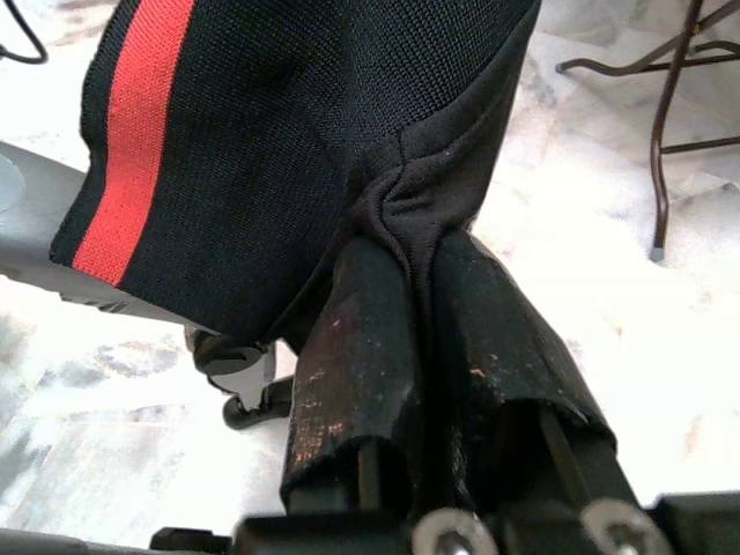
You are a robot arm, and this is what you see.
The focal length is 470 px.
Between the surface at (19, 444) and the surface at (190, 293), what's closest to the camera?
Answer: the surface at (190, 293)
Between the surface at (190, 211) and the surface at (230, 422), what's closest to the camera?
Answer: the surface at (190, 211)
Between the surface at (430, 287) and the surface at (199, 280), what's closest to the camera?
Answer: the surface at (430, 287)
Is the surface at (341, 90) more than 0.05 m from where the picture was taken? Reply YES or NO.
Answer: YES
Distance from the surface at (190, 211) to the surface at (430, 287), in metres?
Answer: 0.056 m
